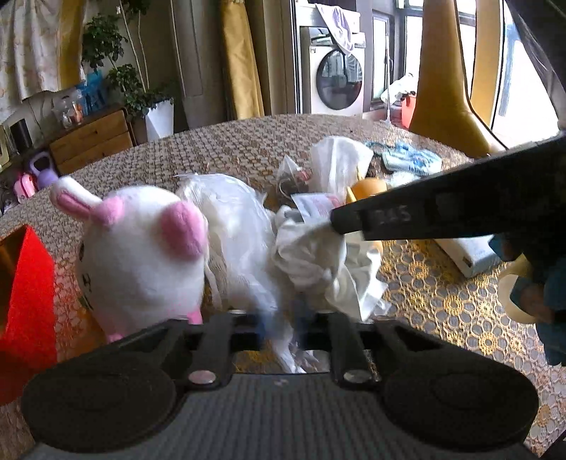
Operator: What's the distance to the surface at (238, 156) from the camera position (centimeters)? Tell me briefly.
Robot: 41.0 cm.
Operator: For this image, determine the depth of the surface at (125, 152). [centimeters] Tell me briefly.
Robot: 50.5 cm, roughly.
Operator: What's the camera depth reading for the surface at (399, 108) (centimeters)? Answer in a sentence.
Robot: The depth is 207.4 cm.
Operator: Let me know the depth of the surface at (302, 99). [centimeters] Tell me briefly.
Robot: About 154.6 cm from the camera.
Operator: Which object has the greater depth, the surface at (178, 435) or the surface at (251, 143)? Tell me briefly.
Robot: the surface at (251, 143)
